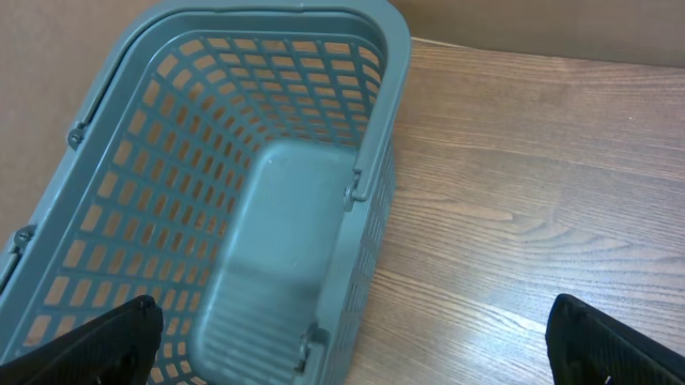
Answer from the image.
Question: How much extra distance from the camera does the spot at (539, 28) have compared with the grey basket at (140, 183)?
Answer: 4.5 inches

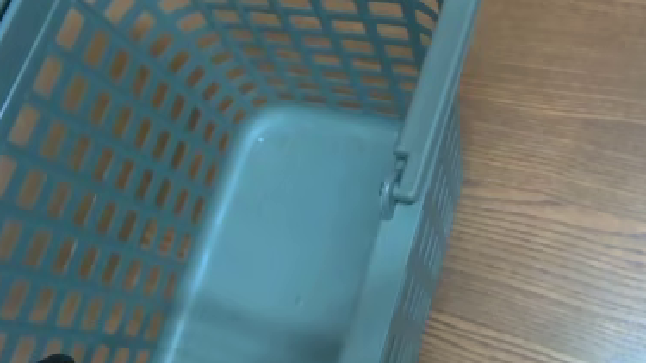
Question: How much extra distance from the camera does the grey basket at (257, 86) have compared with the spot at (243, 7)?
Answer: 4.9 inches

